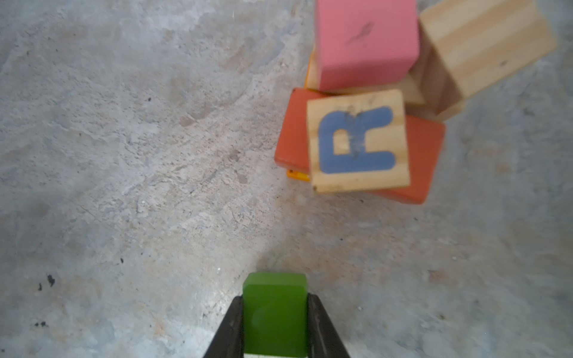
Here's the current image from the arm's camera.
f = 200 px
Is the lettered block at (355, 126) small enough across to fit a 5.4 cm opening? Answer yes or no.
yes

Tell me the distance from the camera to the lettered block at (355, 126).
around 6.4 cm

